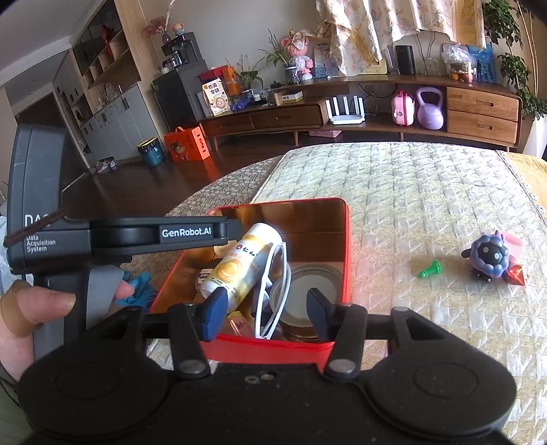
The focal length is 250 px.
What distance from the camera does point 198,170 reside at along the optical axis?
6.682 ft

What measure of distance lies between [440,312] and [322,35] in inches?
73.34

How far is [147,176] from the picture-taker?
2.43m

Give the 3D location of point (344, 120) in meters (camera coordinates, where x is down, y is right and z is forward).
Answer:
(-0.772, 0.521, 1.567)

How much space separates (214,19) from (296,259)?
238.8 centimetres

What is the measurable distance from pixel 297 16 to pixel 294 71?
18.88 inches

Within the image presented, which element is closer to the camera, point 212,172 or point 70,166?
point 212,172

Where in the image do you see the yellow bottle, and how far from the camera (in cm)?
(239, 262), 26.4 cm

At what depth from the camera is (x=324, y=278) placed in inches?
9.37

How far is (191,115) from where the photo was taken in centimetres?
210.0

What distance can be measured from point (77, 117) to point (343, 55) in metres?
4.62

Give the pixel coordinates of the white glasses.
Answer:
[261, 301]

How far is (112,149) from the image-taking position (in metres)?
3.27

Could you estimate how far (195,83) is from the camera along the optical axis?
1.98 metres

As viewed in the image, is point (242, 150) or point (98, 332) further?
point (242, 150)

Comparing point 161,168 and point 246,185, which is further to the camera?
point 161,168

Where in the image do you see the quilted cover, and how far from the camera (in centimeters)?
[410,191], 35.5 centimeters

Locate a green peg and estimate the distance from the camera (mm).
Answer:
[430, 269], 234 mm

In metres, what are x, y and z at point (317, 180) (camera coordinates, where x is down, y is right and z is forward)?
(-0.096, 0.088, 0.449)

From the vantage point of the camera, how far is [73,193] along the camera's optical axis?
339.8cm

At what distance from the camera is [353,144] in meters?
0.50
